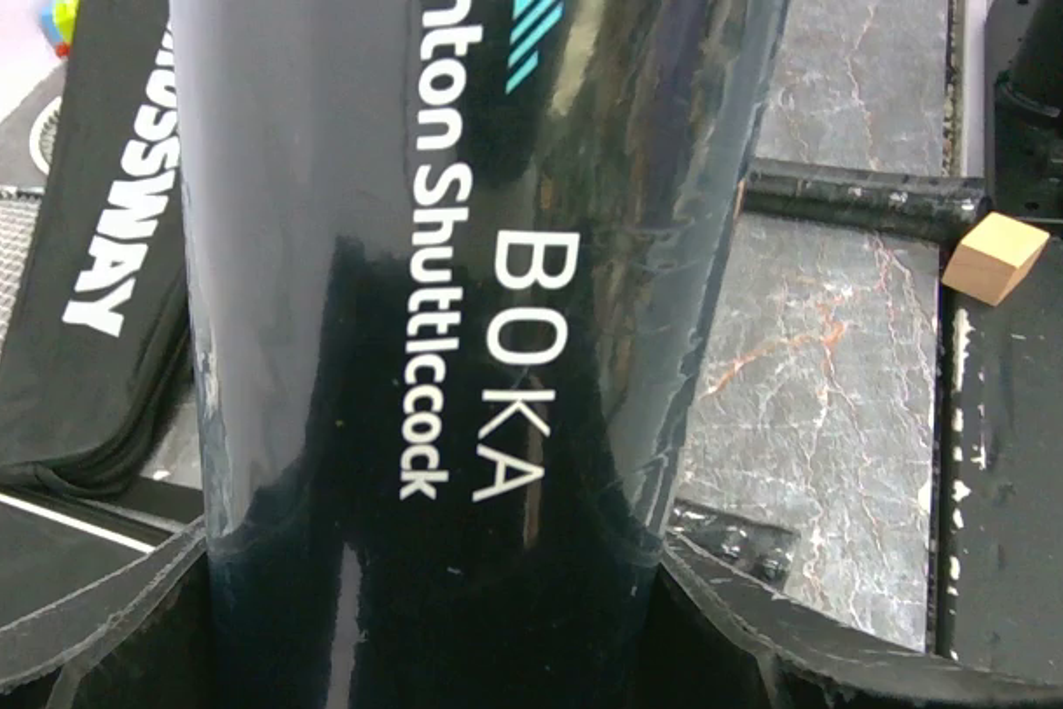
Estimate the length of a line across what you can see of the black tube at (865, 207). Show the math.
Actual size ≈ 2.7 cm
Edge pixels: (864, 229), (869, 172)
Size in pixels = √((869 - 864)² + (229 - 172)²) = 57 px
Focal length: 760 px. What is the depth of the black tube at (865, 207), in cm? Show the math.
Depth = focal length · actual size / size in pixels = 760 · 2.7 / 57 = 36.0 cm
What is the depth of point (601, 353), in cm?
7.4
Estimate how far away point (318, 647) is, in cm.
8.9
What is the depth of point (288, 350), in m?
0.076
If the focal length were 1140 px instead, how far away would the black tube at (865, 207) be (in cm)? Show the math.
Depth = focal length · actual size / size in pixels = 1140 · 2.7 / 57 = 54.0 cm
